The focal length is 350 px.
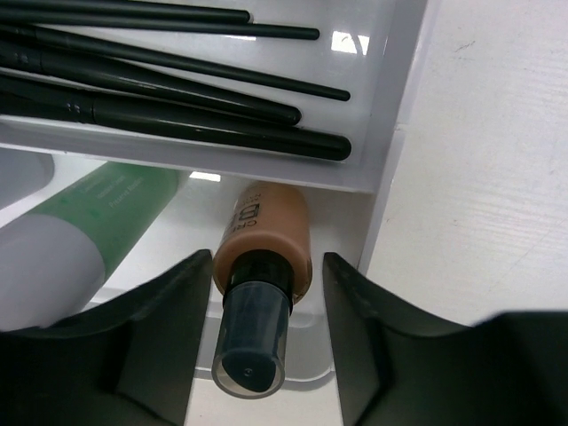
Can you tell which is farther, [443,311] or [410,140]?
[443,311]

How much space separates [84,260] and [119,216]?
0.022 metres

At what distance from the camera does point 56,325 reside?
7.1cm

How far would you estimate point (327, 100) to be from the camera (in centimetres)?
14.7

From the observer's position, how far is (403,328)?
6.7cm

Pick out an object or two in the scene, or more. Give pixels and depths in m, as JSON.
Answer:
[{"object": "white tray", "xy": [391, 133], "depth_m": 0.119}]

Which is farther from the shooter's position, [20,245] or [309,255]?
[309,255]

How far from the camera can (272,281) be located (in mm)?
107

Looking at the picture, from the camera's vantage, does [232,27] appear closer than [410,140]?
Yes

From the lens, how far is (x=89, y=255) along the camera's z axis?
0.096 metres

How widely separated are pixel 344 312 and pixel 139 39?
0.130 m

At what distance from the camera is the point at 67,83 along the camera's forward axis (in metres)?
0.144

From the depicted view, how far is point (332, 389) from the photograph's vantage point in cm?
23.1

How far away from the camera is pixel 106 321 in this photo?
0.242 ft

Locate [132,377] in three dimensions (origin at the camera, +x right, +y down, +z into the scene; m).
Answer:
(-0.031, 0.034, 0.073)

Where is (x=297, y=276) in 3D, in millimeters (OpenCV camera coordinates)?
(6, 20, 121)
